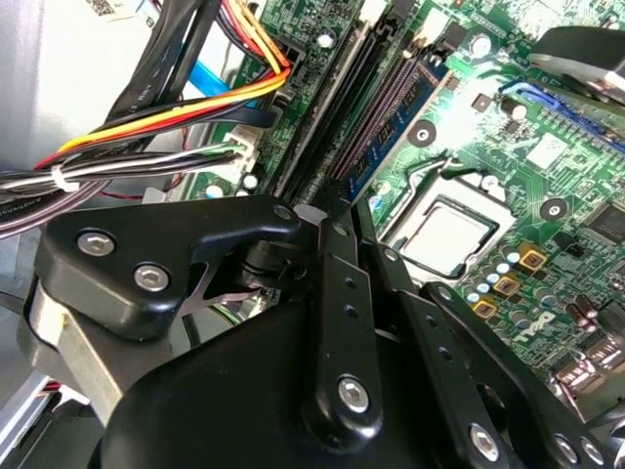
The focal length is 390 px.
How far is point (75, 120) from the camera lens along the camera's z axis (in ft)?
0.62

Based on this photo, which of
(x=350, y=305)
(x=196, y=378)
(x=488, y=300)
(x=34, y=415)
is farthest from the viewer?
(x=488, y=300)

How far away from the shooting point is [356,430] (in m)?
0.06

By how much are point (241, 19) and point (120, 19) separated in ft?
0.12

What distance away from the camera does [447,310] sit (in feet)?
0.38

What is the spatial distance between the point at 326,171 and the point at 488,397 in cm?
11.0

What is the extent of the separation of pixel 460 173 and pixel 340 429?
0.14 meters

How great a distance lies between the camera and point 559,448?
7.9 centimetres

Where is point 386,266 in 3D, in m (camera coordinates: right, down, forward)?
(0.024, 0.011, 0.123)

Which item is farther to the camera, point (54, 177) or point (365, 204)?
point (365, 204)

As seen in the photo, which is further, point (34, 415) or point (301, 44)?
point (34, 415)

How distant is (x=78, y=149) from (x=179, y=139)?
0.07 meters

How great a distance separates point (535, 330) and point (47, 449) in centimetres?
27.9

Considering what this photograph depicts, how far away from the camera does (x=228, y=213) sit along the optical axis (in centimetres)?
10.4

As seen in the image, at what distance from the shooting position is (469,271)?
0.20 m

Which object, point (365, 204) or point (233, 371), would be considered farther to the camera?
point (365, 204)

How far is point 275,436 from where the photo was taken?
6.1cm

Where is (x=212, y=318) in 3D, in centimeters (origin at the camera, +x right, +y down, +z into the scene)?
(-6.2, 5.5, 24.4)

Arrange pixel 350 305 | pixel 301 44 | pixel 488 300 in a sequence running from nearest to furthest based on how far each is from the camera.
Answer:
1. pixel 350 305
2. pixel 301 44
3. pixel 488 300

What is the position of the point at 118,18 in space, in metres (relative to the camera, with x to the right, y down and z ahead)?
(-0.057, -0.063, 0.112)

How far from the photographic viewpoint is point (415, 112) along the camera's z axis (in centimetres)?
13.4

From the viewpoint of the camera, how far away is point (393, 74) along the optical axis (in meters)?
0.15

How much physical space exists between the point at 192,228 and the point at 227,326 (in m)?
0.17
